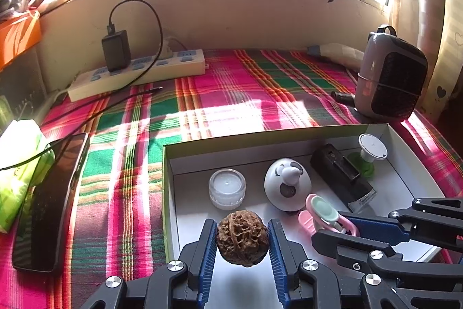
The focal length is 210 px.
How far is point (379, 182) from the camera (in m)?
0.18
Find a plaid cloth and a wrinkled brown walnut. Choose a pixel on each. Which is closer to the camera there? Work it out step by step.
Plaid cloth: pixel (208, 90), depth ≈ 27.4 cm
Wrinkled brown walnut: pixel (243, 243), depth ≈ 10.2 cm
Compare the depths: 10.2 < 27.4
Closer: wrinkled brown walnut
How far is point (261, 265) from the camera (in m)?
0.13
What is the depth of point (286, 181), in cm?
15.2
